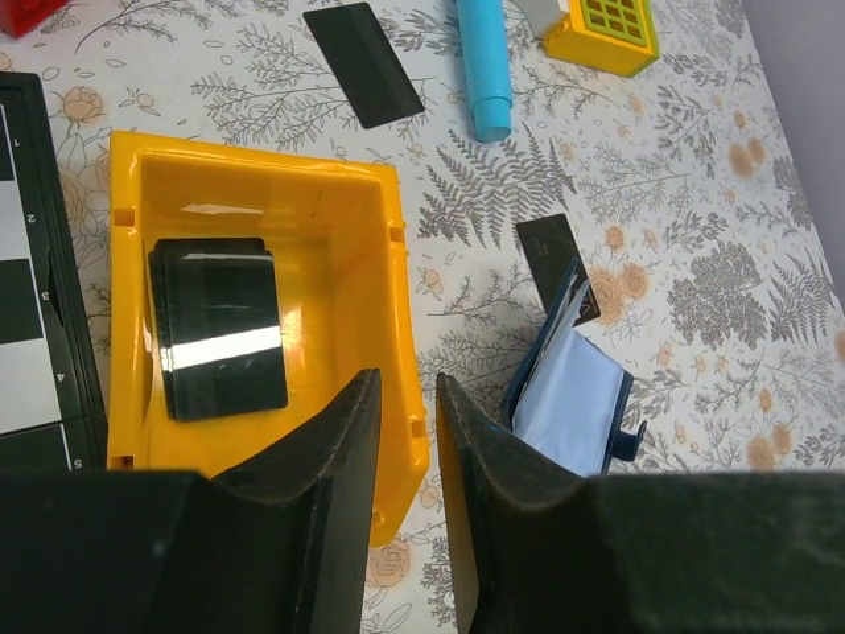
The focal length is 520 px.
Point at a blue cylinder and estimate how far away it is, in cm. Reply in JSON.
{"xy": [485, 66], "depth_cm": 35.8}
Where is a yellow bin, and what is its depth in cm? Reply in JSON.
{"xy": [326, 217], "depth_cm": 26.7}
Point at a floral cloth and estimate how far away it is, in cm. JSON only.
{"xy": [667, 168], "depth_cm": 47.7}
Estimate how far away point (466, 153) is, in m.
0.370
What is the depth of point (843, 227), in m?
0.598
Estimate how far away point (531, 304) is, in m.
0.369
